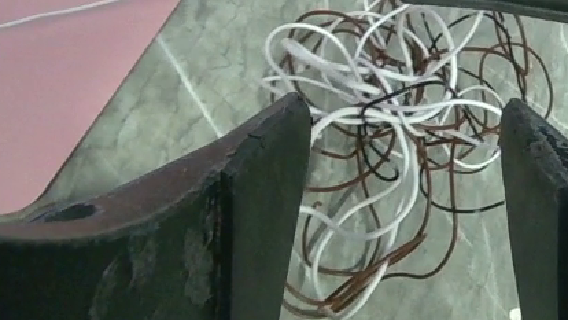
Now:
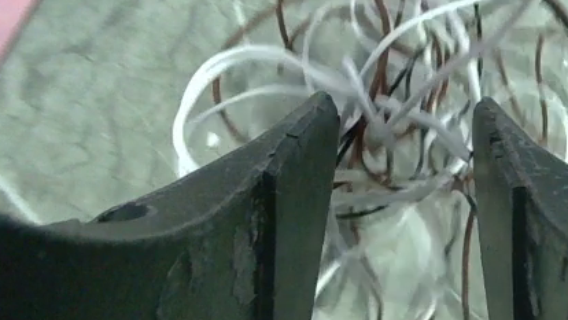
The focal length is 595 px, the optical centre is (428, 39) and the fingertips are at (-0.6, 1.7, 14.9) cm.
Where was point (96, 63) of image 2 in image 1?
[238, 6]
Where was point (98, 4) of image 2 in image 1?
out of view
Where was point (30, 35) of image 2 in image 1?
out of view
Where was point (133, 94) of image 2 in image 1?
[257, 29]
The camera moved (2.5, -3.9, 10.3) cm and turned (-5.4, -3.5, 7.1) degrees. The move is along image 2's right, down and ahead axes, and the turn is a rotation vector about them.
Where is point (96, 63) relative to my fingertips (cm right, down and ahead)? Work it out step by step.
Match in image 1: (238, 6)
Lens distortion: small
Without the rotation = (238, 6) rotated by (5.4, 3.5, -7.1) degrees = (270, -28)
Parallax in x = 270 - 96 = 174 px
Pixels from centre = 270 - 428 = -158 px
Depth = (focal length * move right - pixels from centre * move ahead) / parallax = (595 * 2.5 - (-158) * 10.3) / 174 = (1487.5 - (-1627.4)) / 174 = 3114.9 / 174 = 17.9 cm
Right of the camera = (x - centre x) * depth / focal length = (96 - 428) * 17.9 / 595 = -10.0 cm
Down from the camera = (y - centre y) * depth / focal length = (63 - 39) * 17.9 / 595 = 0.7 cm
Offset = (right, down, depth) - fingertips = (-10.0, 0.7, 17.9) - (-0.6, 1.7, 14.9) = (-9.4, -1.0, 3.0) cm
Would closing now pinch that exact spot? no
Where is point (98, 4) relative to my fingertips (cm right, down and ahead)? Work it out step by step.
Match in image 1: out of view, so can't triangulate
Depth ≈ 18.0 cm
Right of the camera = (x - centre x) * depth / focal length = (98 - 428) * 18.0 / 595 = -10.0 cm
Down from the camera = (y - centre y) * depth / focal length = (4 - 39) * 18.0 / 595 = -1.1 cm
Offset = (right, down, depth) - fingertips = (-10.0, -1.1, 18.0) - (-0.6, 1.7, 14.9) = (-9.4, -2.8, 3.1) cm
Would closing now pinch that exact spot? no
